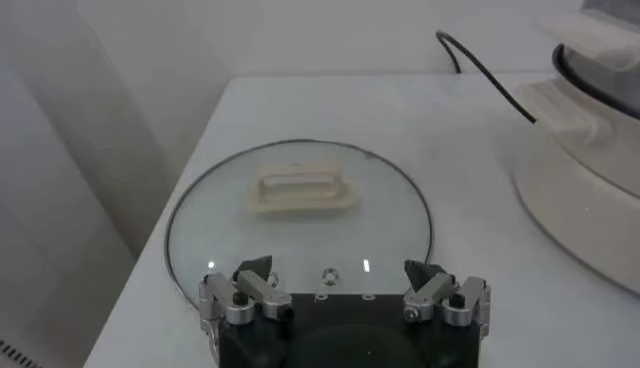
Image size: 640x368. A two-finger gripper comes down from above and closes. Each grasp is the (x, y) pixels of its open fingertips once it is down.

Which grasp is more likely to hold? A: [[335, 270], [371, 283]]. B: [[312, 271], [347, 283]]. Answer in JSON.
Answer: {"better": "B", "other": "slips"}

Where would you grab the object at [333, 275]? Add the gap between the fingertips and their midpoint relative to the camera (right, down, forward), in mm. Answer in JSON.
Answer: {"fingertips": [[322, 305], [337, 255]], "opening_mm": 52, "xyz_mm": [8, 84, 295]}

